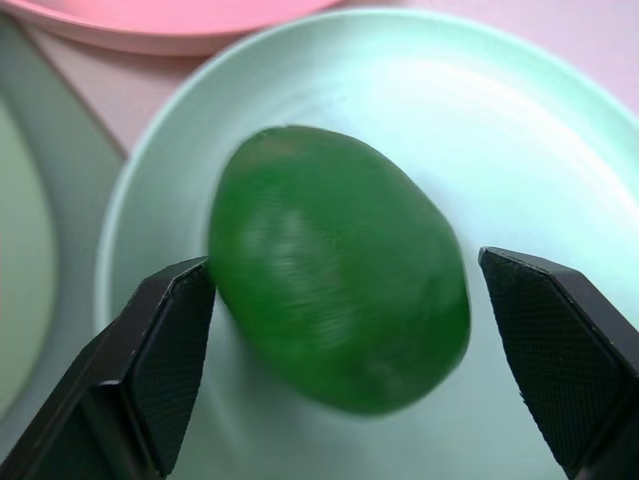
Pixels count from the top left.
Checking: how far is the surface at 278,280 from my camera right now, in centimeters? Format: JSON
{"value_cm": 7.6}
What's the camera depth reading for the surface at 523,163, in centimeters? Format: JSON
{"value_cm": 15.5}
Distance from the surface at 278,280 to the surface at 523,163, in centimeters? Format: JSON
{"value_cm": 12.6}
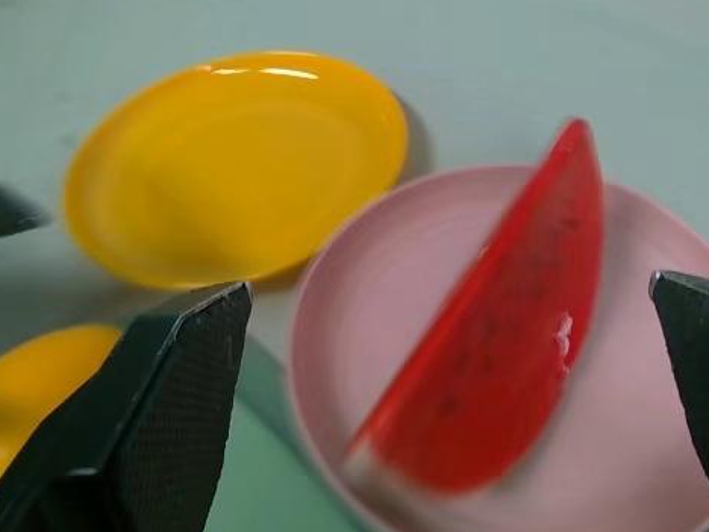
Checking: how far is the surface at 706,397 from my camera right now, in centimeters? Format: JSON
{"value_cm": 8.2}
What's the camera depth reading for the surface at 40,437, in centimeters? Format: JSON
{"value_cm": 6.4}
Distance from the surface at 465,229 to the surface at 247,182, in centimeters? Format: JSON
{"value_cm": 13.2}
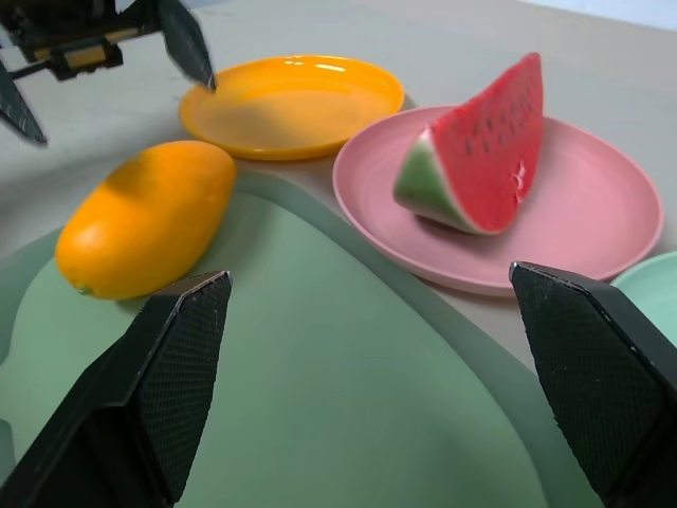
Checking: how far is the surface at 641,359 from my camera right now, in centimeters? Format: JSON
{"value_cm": 6.1}
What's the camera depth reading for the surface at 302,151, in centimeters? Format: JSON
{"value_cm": 29.8}
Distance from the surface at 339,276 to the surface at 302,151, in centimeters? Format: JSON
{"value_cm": 11.3}
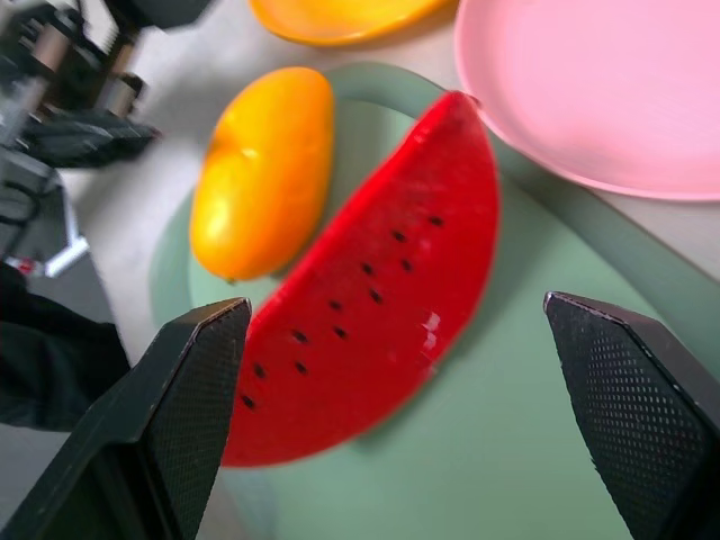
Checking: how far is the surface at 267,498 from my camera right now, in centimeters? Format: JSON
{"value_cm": 20.4}
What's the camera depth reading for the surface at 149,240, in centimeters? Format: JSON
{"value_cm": 29.6}
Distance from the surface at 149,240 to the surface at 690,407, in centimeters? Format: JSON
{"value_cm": 30.1}
